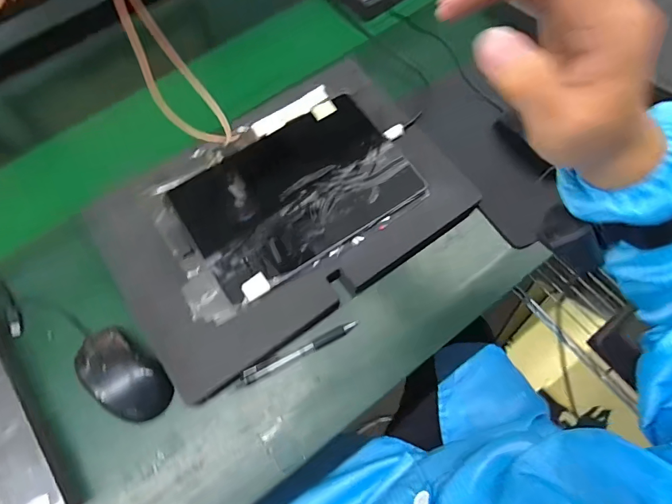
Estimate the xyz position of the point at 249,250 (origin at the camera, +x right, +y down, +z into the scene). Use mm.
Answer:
(-93, -1, 437)

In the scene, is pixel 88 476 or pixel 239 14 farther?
pixel 239 14

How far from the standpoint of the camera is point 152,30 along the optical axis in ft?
1.478

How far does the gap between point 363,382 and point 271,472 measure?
0.124 m

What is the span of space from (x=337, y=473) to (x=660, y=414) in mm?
377

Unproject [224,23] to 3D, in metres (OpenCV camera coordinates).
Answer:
(-0.211, -0.431, 0.782)

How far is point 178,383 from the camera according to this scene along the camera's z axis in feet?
1.321

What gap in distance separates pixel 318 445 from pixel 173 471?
144mm

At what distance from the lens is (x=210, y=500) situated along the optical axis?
38.0 cm

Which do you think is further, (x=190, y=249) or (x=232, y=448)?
(x=190, y=249)

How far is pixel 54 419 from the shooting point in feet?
1.341

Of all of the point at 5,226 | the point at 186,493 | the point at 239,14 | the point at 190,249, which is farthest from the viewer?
the point at 239,14

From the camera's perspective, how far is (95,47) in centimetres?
67.8

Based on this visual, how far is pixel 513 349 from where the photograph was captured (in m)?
0.928

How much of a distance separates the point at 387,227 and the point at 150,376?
29.3cm

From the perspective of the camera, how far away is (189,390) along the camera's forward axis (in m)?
0.402

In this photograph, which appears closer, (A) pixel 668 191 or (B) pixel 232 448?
(A) pixel 668 191

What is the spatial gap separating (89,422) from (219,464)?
0.455 ft

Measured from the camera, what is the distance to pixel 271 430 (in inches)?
15.93

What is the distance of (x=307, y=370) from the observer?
42.3 cm

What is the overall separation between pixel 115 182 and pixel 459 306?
0.599 meters

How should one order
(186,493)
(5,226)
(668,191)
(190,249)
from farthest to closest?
1. (5,226)
2. (190,249)
3. (186,493)
4. (668,191)

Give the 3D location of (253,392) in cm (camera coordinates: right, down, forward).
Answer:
(-8.4, 14.5, 41.5)
